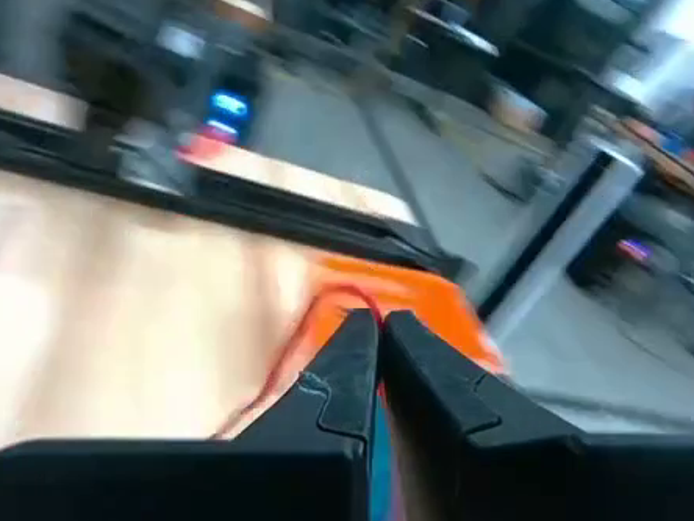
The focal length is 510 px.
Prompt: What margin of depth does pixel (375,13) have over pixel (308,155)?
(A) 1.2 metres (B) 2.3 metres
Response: (A)

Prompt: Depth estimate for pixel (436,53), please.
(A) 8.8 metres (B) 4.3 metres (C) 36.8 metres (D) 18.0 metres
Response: (B)

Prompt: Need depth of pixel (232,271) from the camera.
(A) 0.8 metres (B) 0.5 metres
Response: (B)

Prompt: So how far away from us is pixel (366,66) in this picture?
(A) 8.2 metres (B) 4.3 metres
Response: (B)

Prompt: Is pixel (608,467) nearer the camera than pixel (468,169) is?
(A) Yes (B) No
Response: (A)

